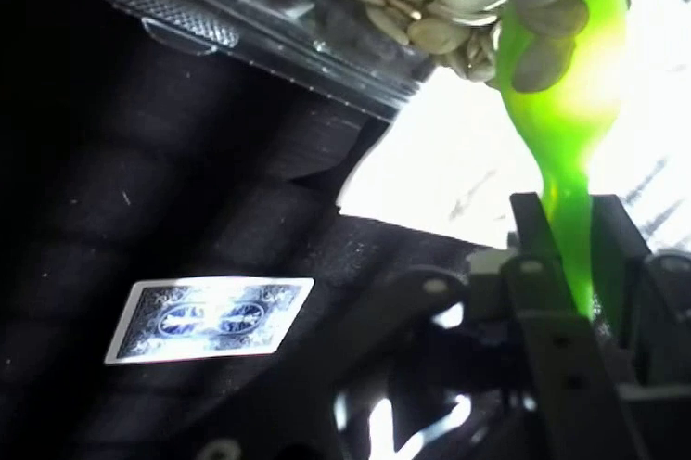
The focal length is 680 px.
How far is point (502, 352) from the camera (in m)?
0.122
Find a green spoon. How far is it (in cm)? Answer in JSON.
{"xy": [562, 129], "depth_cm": 14.4}
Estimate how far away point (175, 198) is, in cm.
29.0
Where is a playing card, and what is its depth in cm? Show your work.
Pixel: (211, 320)
Edges: (118, 323), (299, 312)
Span in pixels = √((299 − 118)² + (323 − 312)²) = 181 px
Physical span ≈ 9.4 cm
Depth = focal length × physical span ÷ span in pixels = 680 × 9.4 ÷ 181 = 35.3 cm
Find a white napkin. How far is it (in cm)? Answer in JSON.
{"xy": [428, 171], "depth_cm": 32.4}
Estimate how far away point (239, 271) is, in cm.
34.1
